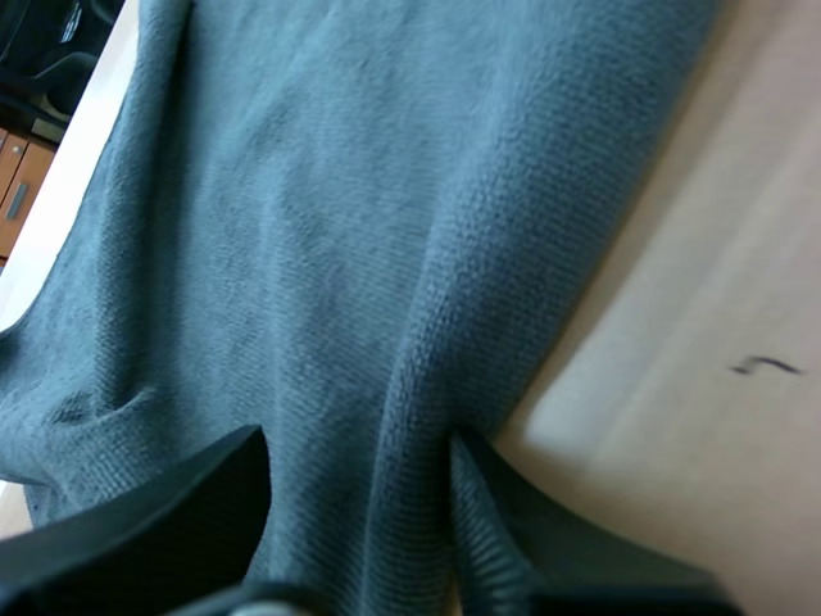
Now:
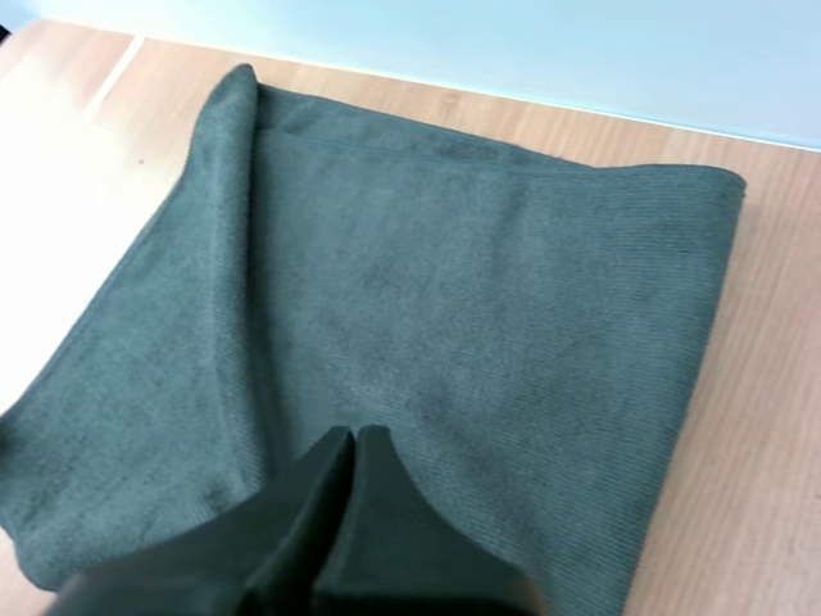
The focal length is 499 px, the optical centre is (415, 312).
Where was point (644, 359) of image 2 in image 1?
out of view
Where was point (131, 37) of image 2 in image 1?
out of view
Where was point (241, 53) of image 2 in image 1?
out of view
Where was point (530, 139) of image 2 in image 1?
out of view
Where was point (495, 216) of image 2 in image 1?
out of view
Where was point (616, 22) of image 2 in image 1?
out of view
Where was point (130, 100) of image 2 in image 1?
out of view
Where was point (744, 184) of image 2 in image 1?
out of view
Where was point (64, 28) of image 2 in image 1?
out of view
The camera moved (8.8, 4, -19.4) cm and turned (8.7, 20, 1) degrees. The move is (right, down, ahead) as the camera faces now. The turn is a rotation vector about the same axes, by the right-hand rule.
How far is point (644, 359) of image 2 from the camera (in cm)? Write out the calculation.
In image 1: out of view, so can't triangulate
Depth by eye ~ 22.2 cm
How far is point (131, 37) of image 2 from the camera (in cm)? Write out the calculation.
In image 1: out of view, so can't triangulate
Depth by eye ~ 45.9 cm
